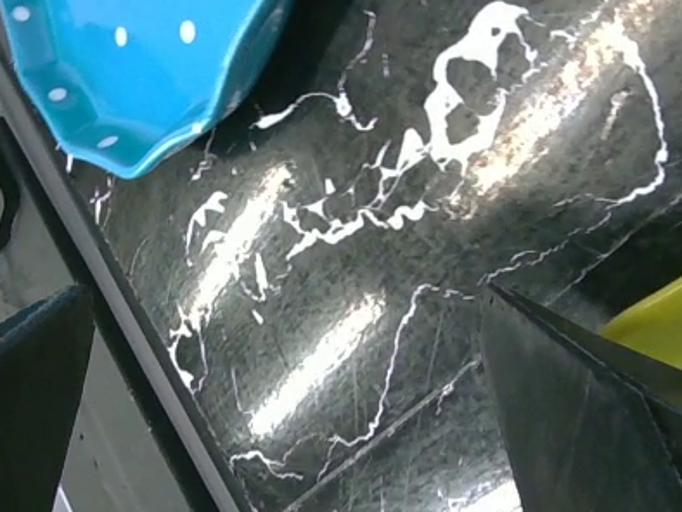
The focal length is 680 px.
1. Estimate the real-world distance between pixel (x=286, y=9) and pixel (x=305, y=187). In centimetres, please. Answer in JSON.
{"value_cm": 5.6}
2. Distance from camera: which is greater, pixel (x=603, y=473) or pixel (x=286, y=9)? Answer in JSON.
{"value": "pixel (x=286, y=9)"}
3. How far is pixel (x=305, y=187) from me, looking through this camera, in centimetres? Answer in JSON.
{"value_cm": 21.6}
